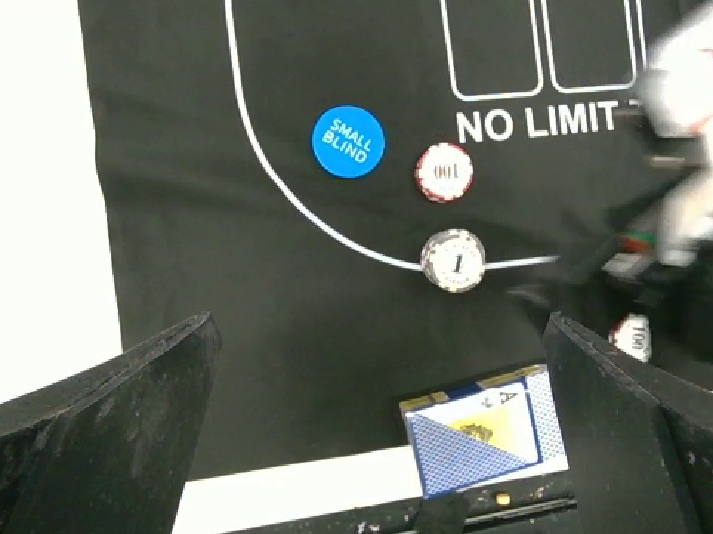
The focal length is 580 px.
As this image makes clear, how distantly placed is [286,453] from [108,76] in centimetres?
28.1

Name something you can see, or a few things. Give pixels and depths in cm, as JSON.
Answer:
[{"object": "red-edged chip", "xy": [444, 172], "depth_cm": 40.7}, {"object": "blue-backed card deck", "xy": [485, 429], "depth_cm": 40.1}, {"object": "white chip", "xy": [453, 259], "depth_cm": 39.5}]

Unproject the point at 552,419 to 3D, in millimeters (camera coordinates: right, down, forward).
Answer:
(141, 110, 408)

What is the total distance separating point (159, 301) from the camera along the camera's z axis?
399 mm

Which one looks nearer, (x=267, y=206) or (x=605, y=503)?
(x=605, y=503)

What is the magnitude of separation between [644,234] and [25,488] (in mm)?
206

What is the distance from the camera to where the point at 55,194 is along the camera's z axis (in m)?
0.392

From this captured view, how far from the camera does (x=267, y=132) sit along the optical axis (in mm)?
403

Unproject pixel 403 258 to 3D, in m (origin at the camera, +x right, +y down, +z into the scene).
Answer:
(0.034, -0.006, 0.415)

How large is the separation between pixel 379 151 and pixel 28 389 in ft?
0.918

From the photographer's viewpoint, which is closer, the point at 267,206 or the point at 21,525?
the point at 21,525

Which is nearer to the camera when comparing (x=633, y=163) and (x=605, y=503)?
(x=605, y=503)

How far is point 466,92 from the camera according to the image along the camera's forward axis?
16.43 inches

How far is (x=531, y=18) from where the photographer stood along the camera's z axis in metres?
0.422

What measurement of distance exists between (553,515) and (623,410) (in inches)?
15.44

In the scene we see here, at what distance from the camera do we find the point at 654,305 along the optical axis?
0.224 metres

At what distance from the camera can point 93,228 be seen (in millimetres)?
394

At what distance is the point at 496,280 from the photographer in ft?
1.385
